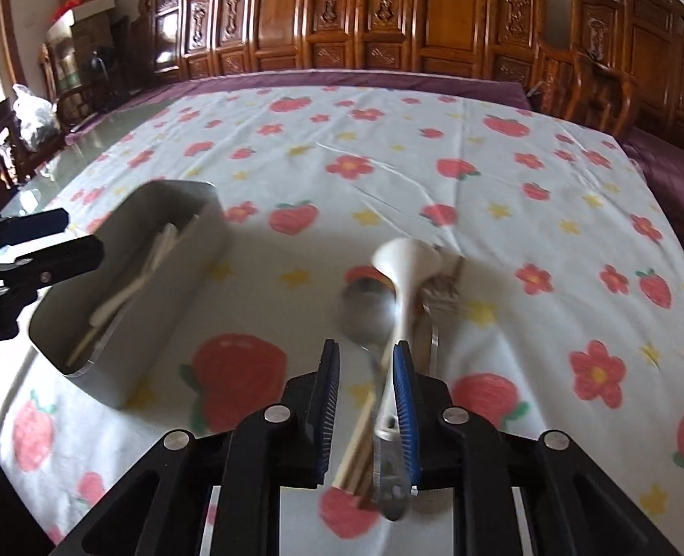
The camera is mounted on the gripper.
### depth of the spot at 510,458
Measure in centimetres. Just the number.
6.5

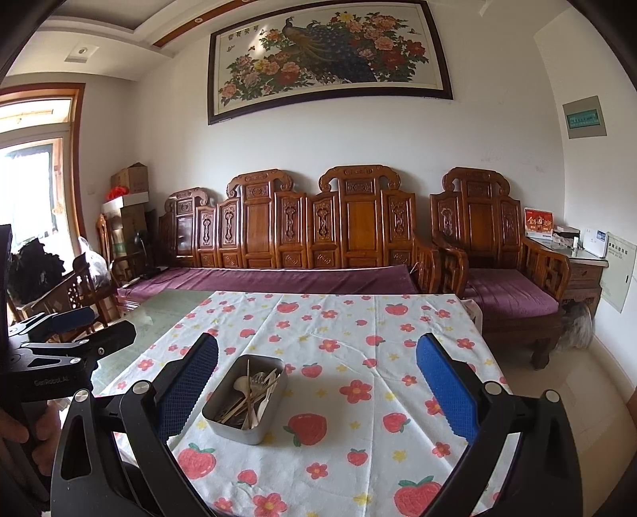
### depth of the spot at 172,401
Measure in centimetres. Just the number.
7.2

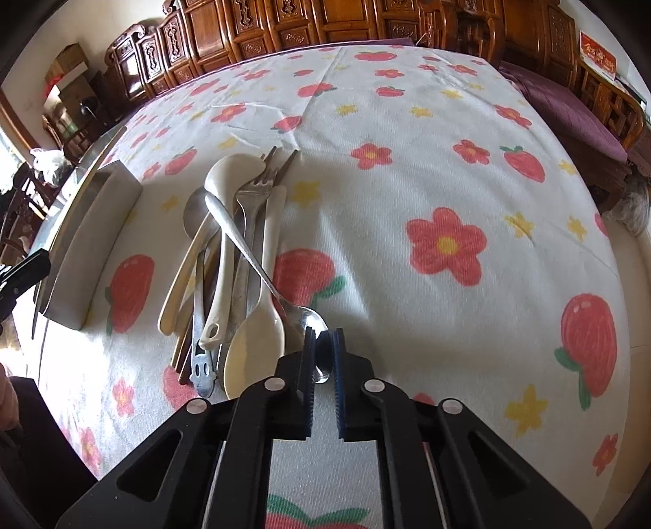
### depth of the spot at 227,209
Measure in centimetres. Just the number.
16.5

